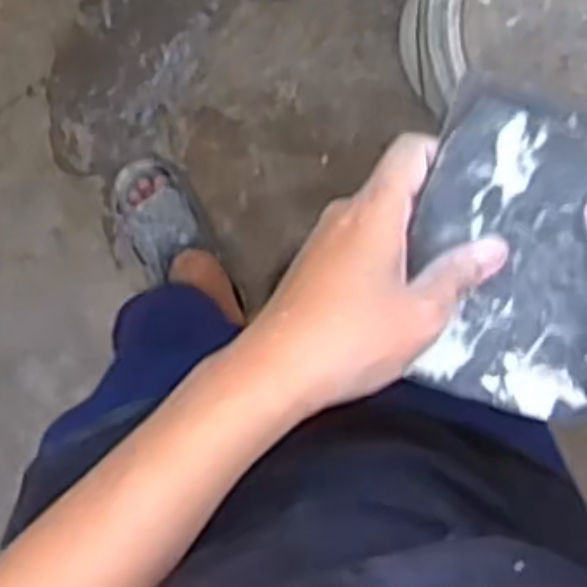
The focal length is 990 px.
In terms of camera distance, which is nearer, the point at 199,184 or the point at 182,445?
the point at 182,445

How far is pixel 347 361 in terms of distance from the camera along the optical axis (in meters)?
0.419

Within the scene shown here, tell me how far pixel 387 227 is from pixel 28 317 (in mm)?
1090

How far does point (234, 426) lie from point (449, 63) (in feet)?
2.295

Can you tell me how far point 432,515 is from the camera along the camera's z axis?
1.609 feet

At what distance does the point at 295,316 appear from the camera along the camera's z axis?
0.424 m

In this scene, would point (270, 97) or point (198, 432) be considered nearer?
point (198, 432)

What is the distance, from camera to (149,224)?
1330mm

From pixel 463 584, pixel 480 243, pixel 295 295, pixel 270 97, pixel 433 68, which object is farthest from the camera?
pixel 270 97

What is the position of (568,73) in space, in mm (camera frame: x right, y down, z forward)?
(291, -233, 1034)

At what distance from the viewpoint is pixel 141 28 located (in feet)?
4.433

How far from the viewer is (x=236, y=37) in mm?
1363

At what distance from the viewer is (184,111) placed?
4.518 ft

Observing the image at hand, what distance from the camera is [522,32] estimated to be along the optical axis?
3.360 feet

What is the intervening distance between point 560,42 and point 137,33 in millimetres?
603

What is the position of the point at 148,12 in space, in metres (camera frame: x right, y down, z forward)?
(-0.203, -0.392, 1.347)

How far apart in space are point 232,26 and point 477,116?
0.964 m

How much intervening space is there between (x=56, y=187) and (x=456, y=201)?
3.324 ft

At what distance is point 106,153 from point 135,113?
71mm

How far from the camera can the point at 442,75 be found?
1035 mm

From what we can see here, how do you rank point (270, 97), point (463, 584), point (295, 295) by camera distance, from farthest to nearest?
point (270, 97)
point (295, 295)
point (463, 584)

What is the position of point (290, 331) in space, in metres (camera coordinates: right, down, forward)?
(-0.002, 0.016, 0.421)

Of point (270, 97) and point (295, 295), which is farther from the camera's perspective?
point (270, 97)
